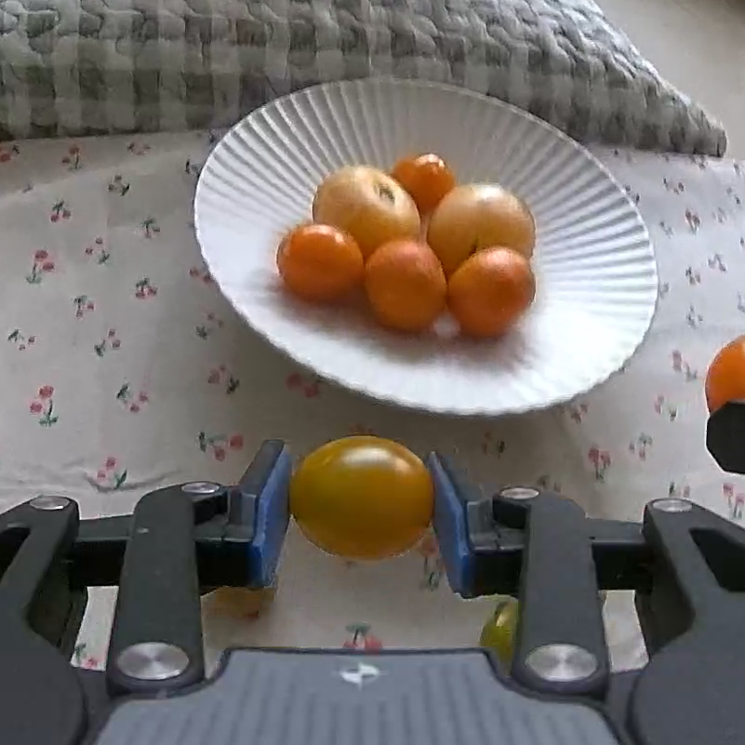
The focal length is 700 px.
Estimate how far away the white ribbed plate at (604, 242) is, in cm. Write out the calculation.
Actual span ≈ 21.1 cm
Edges: (204, 163), (649, 329)
Span in the image = √((649 − 204)² + (329 − 163)²) = 475 px
Depth = focal length × actual span / span in the image = 700 × 21.1 / 475 = 31.1 cm
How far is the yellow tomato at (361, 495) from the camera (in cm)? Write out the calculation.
Actual span ≈ 2.7 cm
Edges: (361, 435), (361, 560)
Span in the image = 560 − 435 = 125 px
Depth = focal length × actual span / span in the image = 700 × 2.7 / 125 = 15.1 cm
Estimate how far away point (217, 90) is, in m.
0.375
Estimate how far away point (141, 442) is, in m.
0.261
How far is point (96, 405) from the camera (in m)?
0.268
